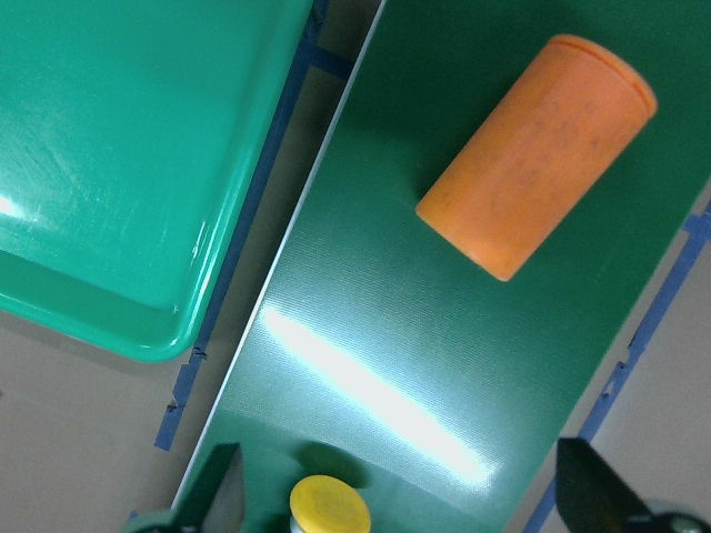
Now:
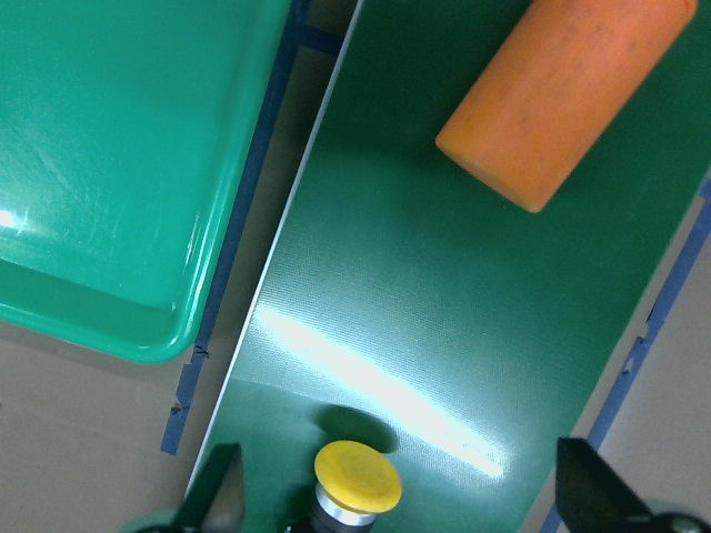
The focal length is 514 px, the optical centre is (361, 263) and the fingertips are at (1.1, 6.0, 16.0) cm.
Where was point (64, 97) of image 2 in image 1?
[79, 95]
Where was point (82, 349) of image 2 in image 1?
[85, 344]
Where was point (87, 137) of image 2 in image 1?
[100, 141]
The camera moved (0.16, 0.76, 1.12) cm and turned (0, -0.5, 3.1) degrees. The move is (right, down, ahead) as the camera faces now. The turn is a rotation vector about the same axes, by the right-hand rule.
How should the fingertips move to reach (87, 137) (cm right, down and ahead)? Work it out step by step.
Match in image 1: (100, 141)
Lens distortion: small
With the camera's turn undone = (100, 141) rotated by (0, 0.5, -3.1) degrees = (99, 156)
Shift in y = 156 - 137 = 19 px
Pixels from centre = 156 - 263 = -107 px
Depth = (focal length · move down - pixels from centre · move ahead) / shift = (514 · 0.76 - (-107) · 1.12) / 19 = (390.64 - (-119.84)) / 19 = 510.48 / 19 = 26.9 cm
Right of the camera = (x - centre x) · depth / focal length = (87 - 361) · 26.9 / 514 = -14.3 cm
Down from the camera = (y - centre y) · depth / focal length = (137 - 263) · 26.9 / 514 = -6.6 cm
Offset = (right, down, depth) - fingertips = (-14.3, -6.6, 26.9) - (1.1, 6.0, 16.0) = (-15.4, -12.6, 10.9) cm
Would the fingertips close on that exact spot? no
